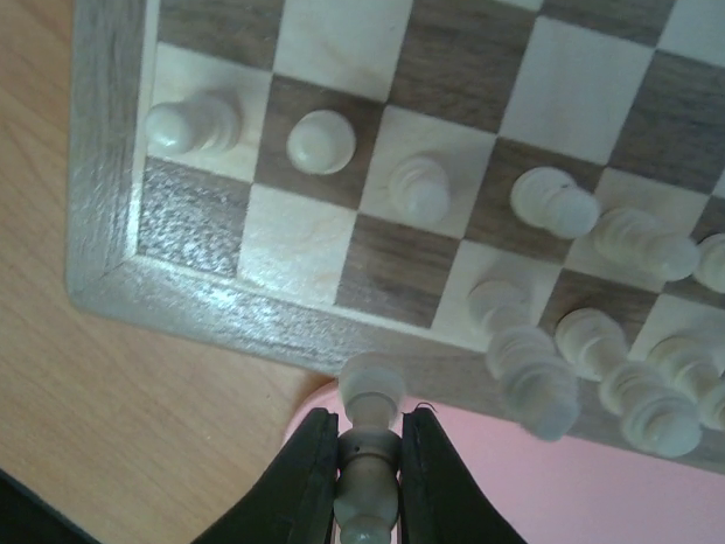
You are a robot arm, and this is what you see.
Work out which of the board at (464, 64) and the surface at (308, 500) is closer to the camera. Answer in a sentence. In the depth comparison of the board at (464, 64) and the surface at (308, 500), the closer one is the surface at (308, 500).
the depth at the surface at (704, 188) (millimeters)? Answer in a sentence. The distance between the lens and the surface at (704, 188) is 122 mm.
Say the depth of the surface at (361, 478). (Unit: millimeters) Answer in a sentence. The camera sees the surface at (361, 478) at a depth of 80 mm.
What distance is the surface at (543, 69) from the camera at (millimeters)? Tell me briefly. The depth of the surface at (543, 69) is 114 mm.
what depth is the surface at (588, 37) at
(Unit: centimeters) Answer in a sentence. The distance between the lens and the surface at (588, 37) is 11.1 cm.
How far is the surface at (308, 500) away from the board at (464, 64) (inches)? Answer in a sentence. The estimated distance from the board at (464, 64) to the surface at (308, 500) is 4.1 in.
